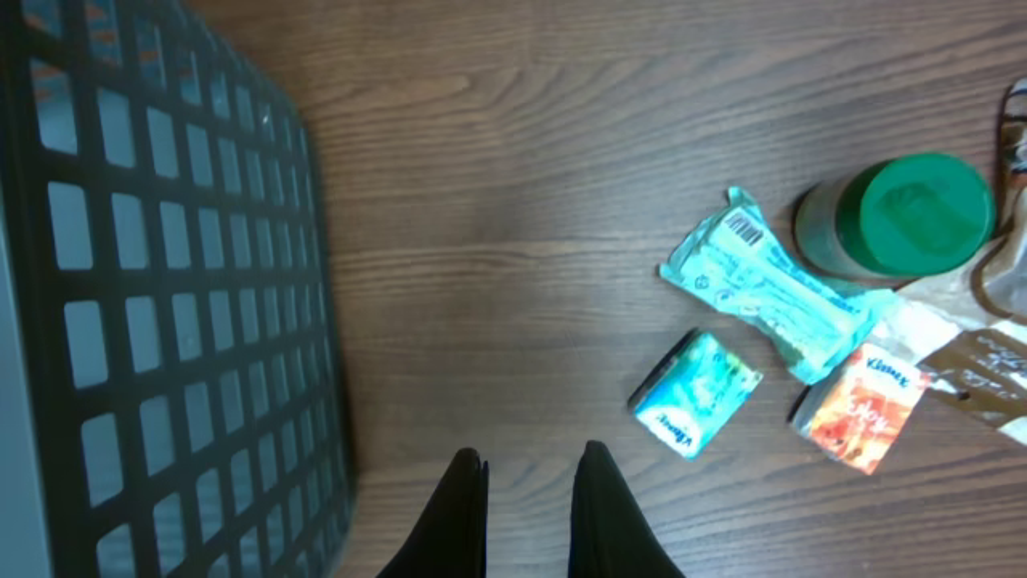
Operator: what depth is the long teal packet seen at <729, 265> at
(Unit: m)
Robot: 0.34 m
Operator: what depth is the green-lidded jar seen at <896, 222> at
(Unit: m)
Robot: 0.27 m
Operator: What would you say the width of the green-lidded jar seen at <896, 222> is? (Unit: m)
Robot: 0.06 m
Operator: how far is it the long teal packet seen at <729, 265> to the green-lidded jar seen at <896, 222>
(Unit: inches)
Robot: 4 in
